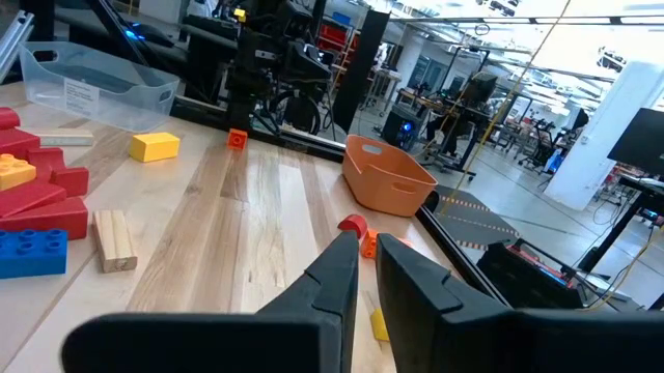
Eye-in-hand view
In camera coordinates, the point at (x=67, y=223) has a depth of 29 centimeters.
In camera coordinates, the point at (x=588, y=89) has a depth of 433 centimeters.
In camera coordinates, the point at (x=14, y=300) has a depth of 23 centimeters.
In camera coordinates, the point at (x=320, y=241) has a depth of 45 centimeters.
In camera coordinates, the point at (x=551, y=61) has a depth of 440 centimeters.
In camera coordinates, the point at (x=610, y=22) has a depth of 398 centimeters.
